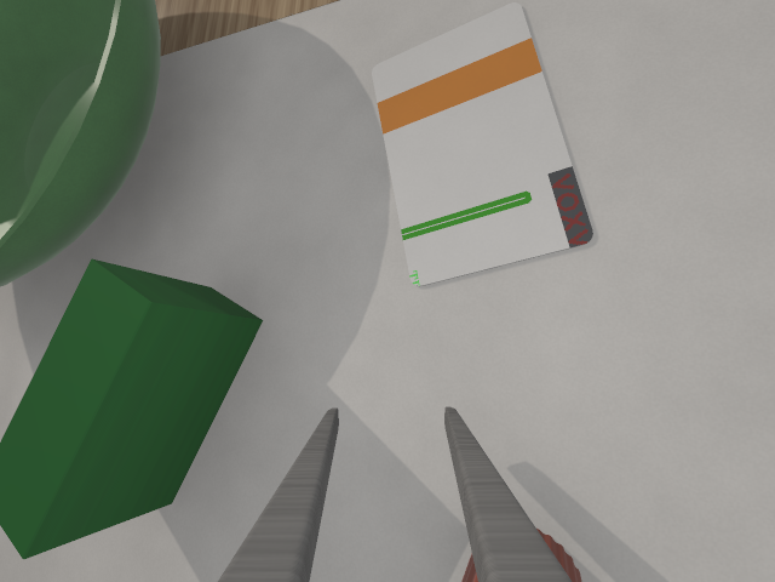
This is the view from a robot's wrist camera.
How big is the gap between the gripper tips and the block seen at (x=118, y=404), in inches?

2.9 in in a straight line.

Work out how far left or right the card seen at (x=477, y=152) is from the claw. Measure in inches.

It's 1.1 in to the right.

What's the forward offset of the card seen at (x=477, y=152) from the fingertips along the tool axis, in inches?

Approx. 1.7 in.

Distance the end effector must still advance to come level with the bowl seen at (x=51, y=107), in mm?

142 mm along the approach axis.

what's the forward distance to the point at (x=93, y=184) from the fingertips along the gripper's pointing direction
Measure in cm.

5.3 cm along the approach axis.

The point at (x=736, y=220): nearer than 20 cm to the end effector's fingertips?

yes

